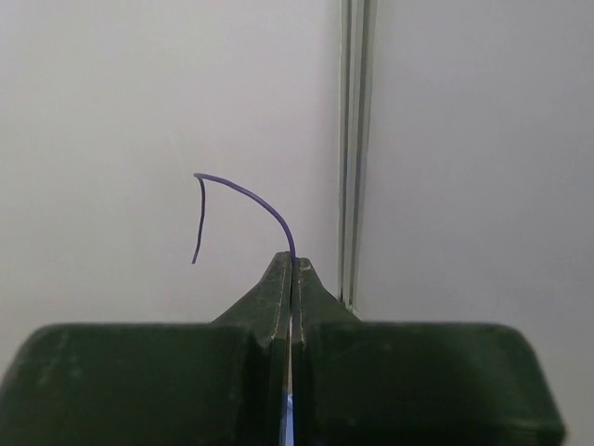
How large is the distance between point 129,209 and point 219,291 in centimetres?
21.9

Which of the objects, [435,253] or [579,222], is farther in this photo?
[435,253]

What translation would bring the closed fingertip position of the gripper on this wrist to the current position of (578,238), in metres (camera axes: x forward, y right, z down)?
(0.165, 0.248, -0.004)

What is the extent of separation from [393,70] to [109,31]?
0.312m

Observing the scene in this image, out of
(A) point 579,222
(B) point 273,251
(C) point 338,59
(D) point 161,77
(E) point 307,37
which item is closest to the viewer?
(A) point 579,222

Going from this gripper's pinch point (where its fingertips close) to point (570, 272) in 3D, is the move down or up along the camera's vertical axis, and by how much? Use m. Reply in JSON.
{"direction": "down", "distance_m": 0.028}

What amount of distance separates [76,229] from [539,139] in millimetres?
492

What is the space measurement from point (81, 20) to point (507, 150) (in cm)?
41.2

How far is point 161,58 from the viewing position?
37.4cm

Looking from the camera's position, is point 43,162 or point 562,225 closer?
point 562,225

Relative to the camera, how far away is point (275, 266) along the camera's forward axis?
0.128 metres

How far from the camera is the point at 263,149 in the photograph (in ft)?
1.625

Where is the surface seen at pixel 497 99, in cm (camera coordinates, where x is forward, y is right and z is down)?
(33.5, 18.5, -11.4)

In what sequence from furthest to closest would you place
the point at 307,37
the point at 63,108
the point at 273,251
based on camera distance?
the point at 273,251 > the point at 307,37 > the point at 63,108

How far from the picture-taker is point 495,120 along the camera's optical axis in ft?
1.129

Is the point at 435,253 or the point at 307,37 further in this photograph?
the point at 435,253

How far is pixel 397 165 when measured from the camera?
19.47 inches

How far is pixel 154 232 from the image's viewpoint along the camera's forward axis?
48.1 cm

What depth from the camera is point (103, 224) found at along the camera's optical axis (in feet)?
1.440

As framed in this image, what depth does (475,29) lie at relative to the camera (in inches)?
13.23

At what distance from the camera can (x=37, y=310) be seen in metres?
0.457

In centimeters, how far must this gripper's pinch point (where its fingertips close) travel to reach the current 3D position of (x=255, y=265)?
47.4

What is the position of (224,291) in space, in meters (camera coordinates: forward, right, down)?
(0.610, -0.125, 0.115)

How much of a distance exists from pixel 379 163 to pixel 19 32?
16.85 inches

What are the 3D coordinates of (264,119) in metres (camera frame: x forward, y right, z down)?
(0.471, -0.045, -0.133)

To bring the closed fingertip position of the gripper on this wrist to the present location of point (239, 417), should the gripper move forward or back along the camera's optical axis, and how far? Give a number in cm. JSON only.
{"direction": "back", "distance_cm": 10.8}

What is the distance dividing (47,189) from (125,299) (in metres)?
0.198
